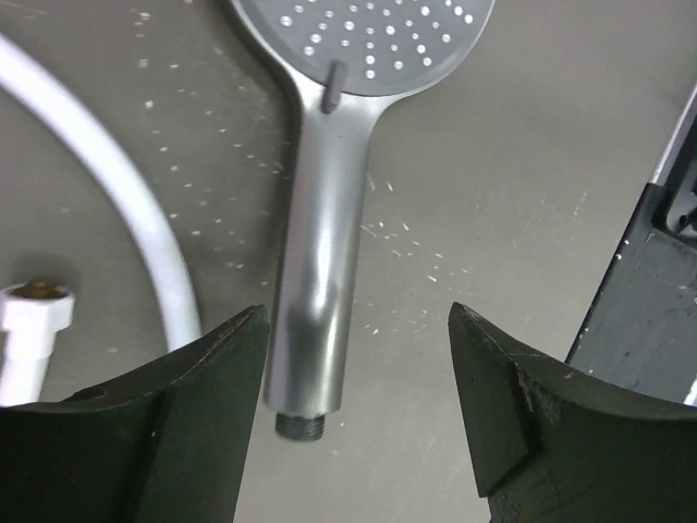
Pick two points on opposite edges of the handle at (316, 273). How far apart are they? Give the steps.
Real size ≈ 12.7 cm
Opposite edges: (295, 415), (344, 94)
Size in pixels = √((344 - 295)² + (415 - 94)²) = 325 px
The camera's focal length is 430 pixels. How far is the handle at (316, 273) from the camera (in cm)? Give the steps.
Depth = focal length · real size / size in pixels = 430 · 12.7 / 325 = 16.8 cm
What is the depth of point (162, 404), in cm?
7.4
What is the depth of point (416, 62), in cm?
17.4
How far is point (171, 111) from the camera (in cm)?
17.5
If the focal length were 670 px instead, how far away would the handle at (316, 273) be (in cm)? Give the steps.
Depth = focal length · real size / size in pixels = 670 · 12.7 / 325 = 26.2 cm
